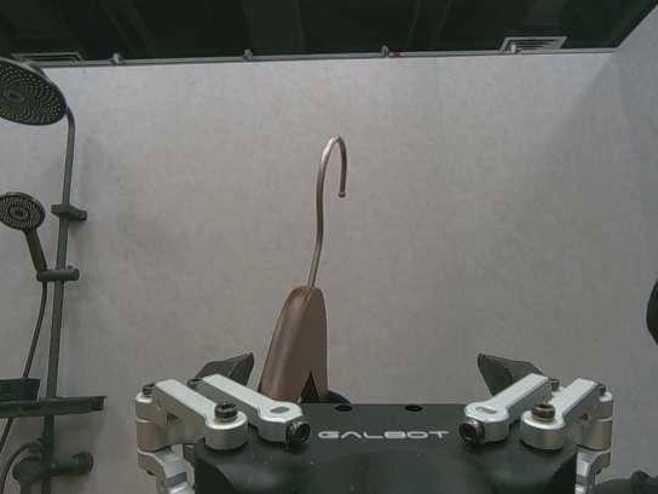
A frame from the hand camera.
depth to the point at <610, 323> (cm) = 143.5
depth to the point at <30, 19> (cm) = 365.2
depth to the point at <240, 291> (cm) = 145.0
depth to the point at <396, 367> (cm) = 140.1
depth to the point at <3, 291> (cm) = 144.8
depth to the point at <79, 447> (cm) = 134.8
